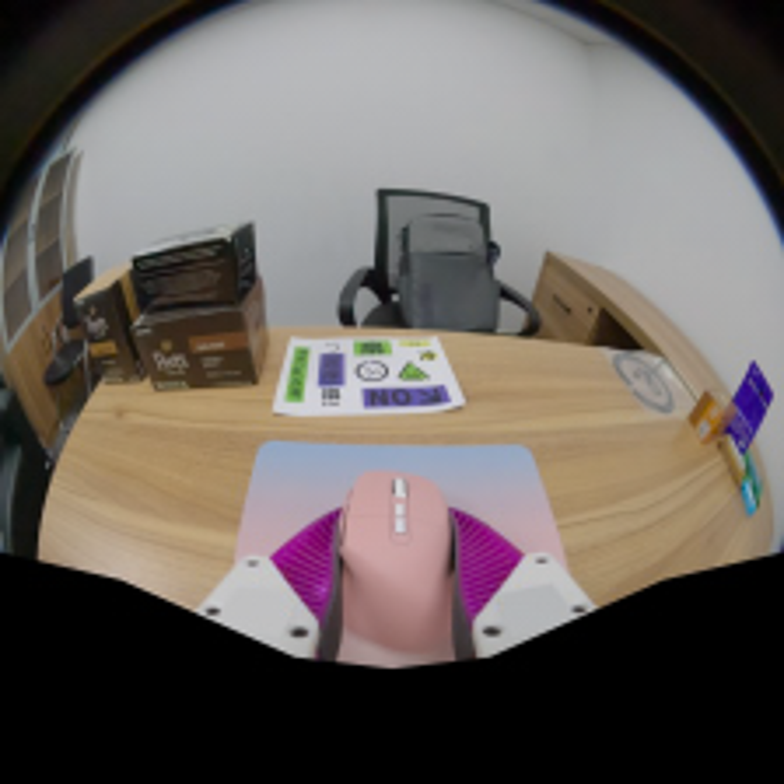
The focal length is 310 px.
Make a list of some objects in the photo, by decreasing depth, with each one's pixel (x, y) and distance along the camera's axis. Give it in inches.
- black office chair: [397, 208], 36.8 in
- gray backpack: [446, 260], 36.2 in
- wooden cabinet: [579, 302], 35.6 in
- white sticker sheet: [414, 372], 14.4 in
- brown cardboard box: [225, 344], 11.0 in
- pink and blue mouse pad: [495, 495], 9.7 in
- black box: [208, 267], 9.2 in

